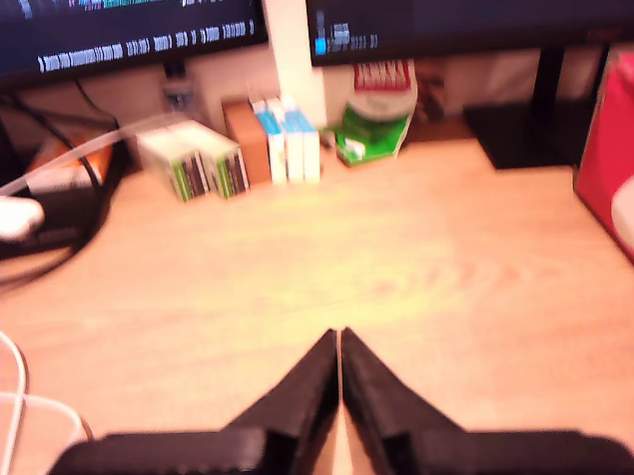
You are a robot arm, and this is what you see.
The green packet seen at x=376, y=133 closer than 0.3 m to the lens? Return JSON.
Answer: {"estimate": false}
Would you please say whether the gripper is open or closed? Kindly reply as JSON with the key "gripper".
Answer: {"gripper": "closed"}
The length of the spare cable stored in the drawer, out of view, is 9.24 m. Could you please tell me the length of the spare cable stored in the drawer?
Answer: The spare cable in the drawer is 9.24 m long.
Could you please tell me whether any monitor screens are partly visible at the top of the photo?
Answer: Yes, two are visible.
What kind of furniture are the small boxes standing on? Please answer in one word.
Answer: Desk
